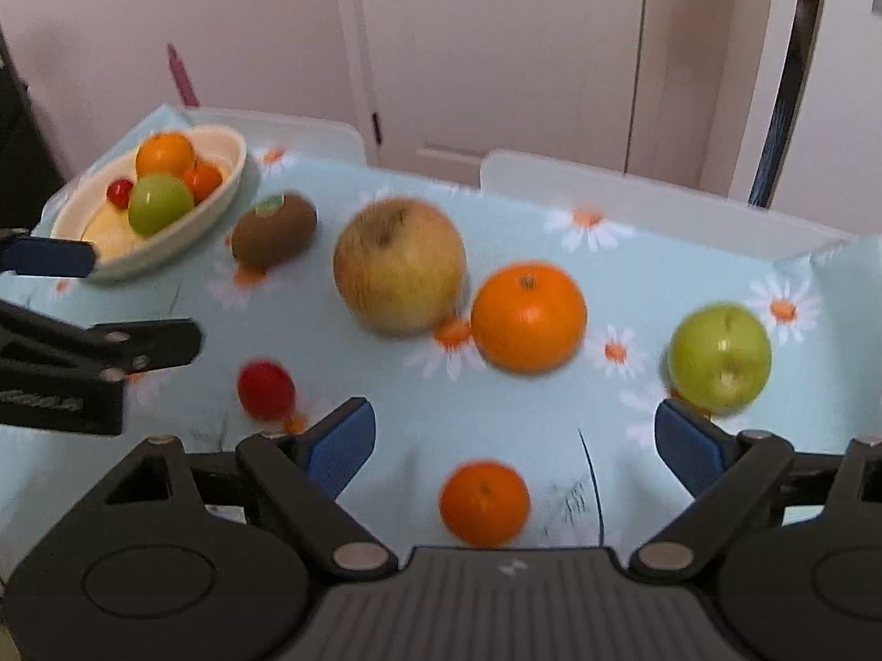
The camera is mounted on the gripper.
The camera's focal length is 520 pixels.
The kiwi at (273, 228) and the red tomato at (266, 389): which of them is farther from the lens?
kiwi
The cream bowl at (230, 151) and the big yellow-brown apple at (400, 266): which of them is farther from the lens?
cream bowl
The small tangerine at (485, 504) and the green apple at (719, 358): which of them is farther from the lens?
green apple
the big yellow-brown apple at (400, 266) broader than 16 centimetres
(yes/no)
no
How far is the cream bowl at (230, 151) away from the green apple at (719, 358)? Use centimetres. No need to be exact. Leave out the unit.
42
